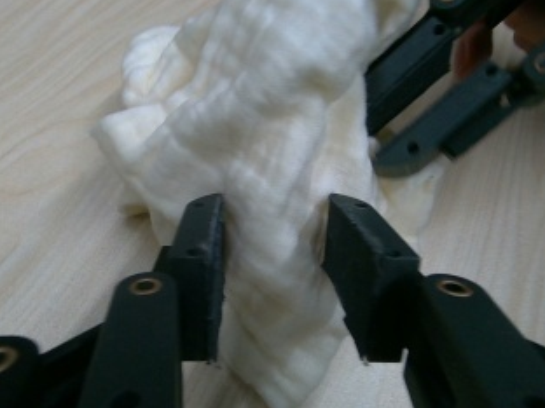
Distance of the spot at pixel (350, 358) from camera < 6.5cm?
No
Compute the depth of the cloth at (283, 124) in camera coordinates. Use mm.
Approx. 90mm
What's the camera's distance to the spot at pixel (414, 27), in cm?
Approx. 12.5cm
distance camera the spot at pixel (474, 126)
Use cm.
Approx. 10.8cm
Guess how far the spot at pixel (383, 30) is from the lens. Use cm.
Approx. 10.9cm
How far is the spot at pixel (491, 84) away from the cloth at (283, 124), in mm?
Approx. 58mm
